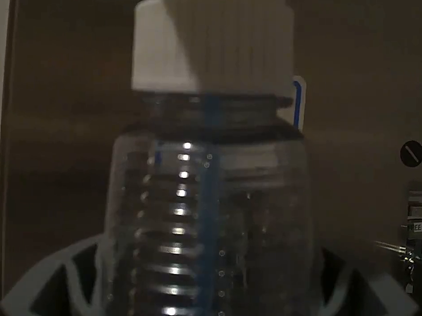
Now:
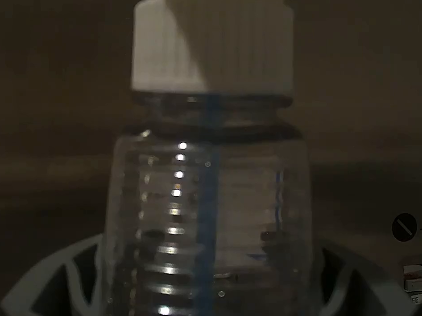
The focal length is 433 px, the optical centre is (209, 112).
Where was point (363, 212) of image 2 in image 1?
[374, 135]
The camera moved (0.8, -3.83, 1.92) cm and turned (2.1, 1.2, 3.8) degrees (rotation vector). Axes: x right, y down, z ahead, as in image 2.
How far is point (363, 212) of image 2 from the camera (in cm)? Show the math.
Same point in image 1: (374, 135)
Lens distortion: small
Corrected for the turn = (374, 135) rotated by (-2.1, -1.2, -3.8) degrees = (366, 140)
Shift in y = 140 - 212 = -72 px
Pixels from centre = 140 - 112 = 28 px
Depth = (focal length × move down - pixels from centre × move ahead) / shift = (433 × (-3.83) - 28 × 1.92) / (-72) = (-1658.39 - 53.76) / (-72) = -1712.15 / (-72) = 23.8 cm
